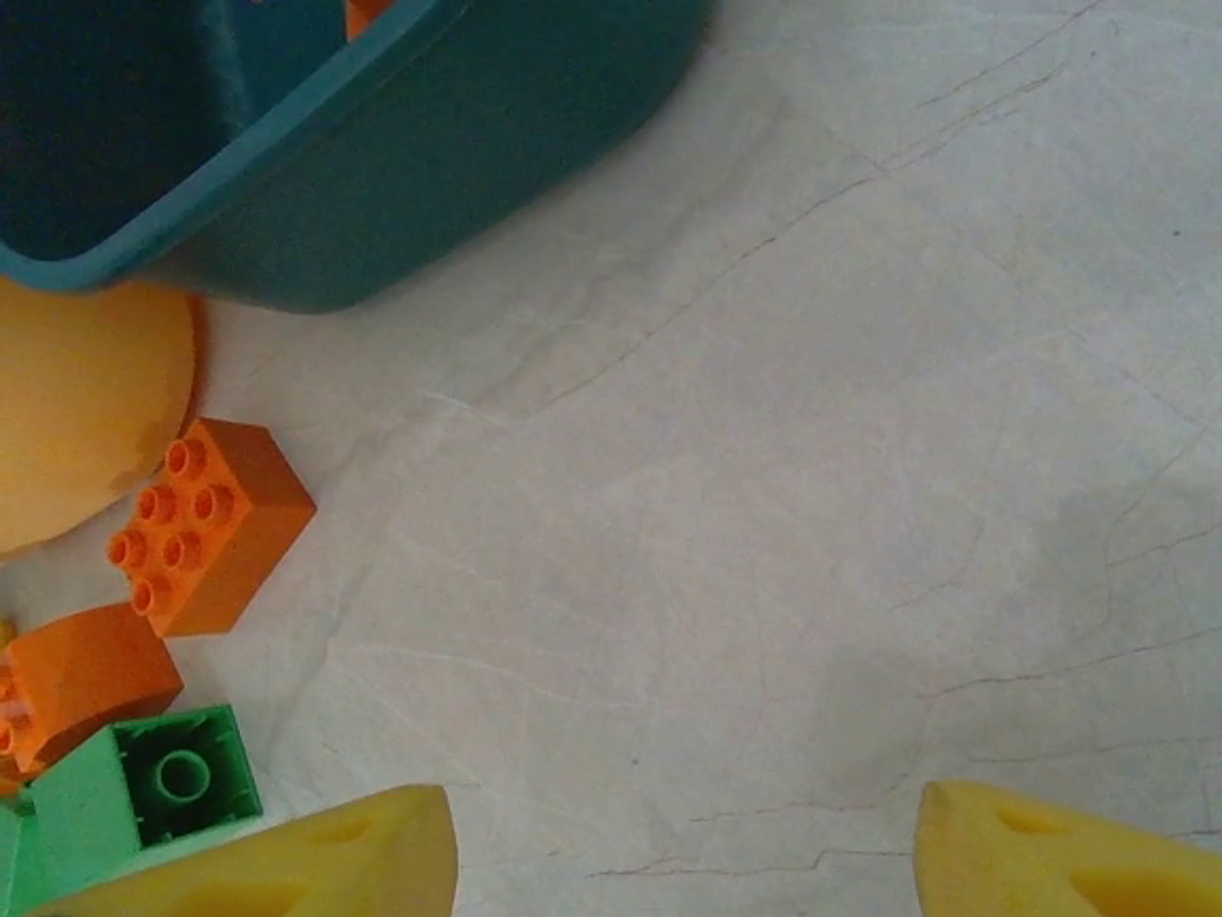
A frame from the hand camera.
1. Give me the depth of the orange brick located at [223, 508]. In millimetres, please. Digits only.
195
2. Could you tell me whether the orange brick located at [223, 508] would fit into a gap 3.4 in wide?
Yes.
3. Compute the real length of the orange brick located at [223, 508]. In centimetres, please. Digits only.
5.2
